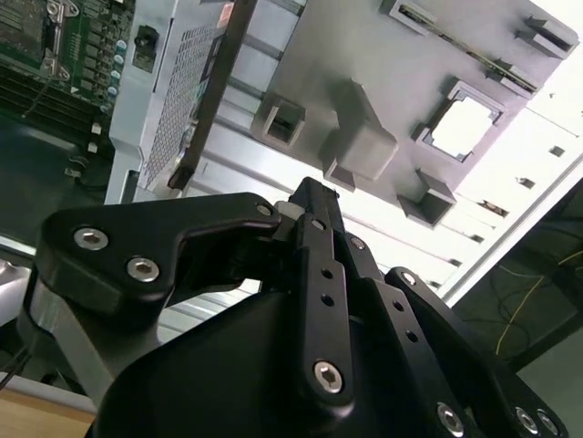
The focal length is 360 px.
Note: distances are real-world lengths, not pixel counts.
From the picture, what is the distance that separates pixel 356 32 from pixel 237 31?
3.97 inches

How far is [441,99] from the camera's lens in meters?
0.330

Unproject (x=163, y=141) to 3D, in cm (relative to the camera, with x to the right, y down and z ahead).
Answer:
(-8.6, -5.1, 24.5)

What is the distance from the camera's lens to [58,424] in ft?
2.915

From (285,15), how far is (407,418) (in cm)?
31.8

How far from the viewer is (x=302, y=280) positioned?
0.087m

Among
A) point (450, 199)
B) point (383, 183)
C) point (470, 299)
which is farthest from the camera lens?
point (470, 299)

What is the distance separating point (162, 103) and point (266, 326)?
0.165m

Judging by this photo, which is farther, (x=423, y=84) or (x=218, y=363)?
(x=423, y=84)

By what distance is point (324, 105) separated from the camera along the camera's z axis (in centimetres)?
33.8

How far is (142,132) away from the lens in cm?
18.7

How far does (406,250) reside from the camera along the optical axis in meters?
0.429

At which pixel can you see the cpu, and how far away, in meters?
(465, 128), 0.328 meters

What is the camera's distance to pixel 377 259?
1.437 feet

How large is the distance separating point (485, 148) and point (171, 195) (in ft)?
1.000

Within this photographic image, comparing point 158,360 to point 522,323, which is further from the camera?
point 522,323

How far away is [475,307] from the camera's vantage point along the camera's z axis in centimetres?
158.9

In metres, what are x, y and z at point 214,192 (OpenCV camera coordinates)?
(-0.083, -0.028, 0.398)
